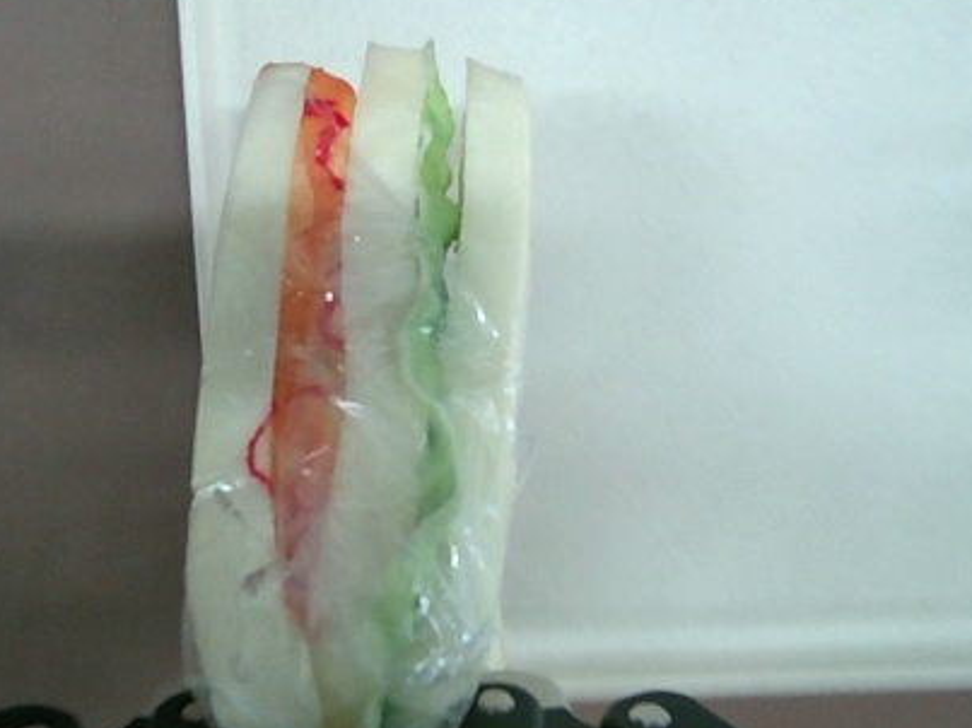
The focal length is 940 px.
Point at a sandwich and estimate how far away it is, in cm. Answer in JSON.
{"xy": [355, 456], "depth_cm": 11.1}
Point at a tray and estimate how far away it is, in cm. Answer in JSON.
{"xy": [850, 167], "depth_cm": 23.9}
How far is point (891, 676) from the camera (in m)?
0.272
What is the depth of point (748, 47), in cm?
23.1
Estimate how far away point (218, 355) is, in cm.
11.5
